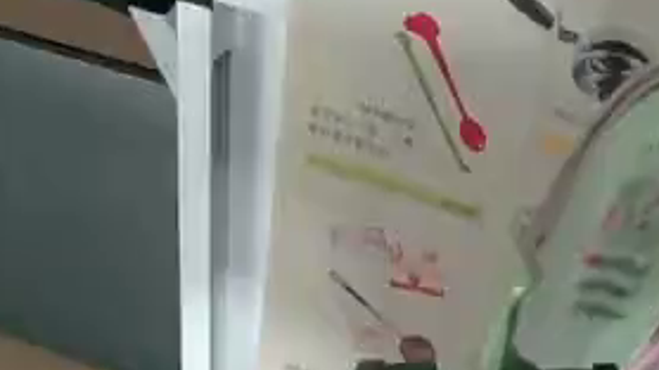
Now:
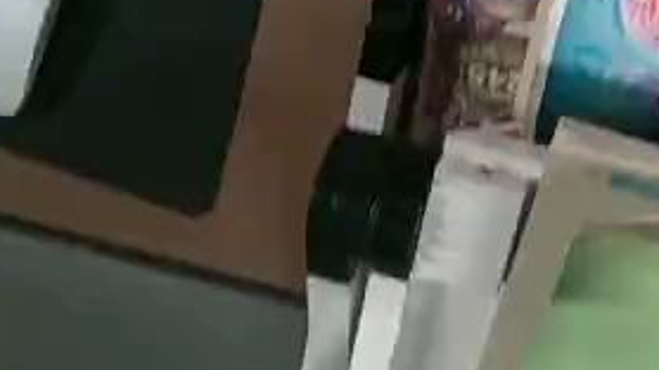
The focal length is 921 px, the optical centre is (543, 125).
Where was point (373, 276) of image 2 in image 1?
[180, 6]
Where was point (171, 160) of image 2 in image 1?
out of view
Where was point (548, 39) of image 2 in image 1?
out of view
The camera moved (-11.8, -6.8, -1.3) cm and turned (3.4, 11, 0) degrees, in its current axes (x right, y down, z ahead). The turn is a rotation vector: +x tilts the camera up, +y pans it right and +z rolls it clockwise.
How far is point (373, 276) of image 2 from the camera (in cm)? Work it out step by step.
Same point in image 1: (180, 6)
Lens distortion: small
Corrected for the turn = (180, 6) rotated by (-3.4, -11, 0) degrees = (-41, 52)
Parallax in x = -41 − 373 = -414 px
Pixels from centre = -41 − 543 = -584 px
Depth = (focal length × move right − pixels from centre × move ahead) ÷ parallax = (921 × (-11.8) − (-584) × (-1.3)) ÷ (-414) = (-10867.8 − 759.2) ÷ (-414) = -11627 ÷ (-414) = 28.1 cm
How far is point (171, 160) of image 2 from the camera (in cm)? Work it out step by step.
Same point in image 1: out of view, so can't triangulate
Depth ≈ 41.9 cm
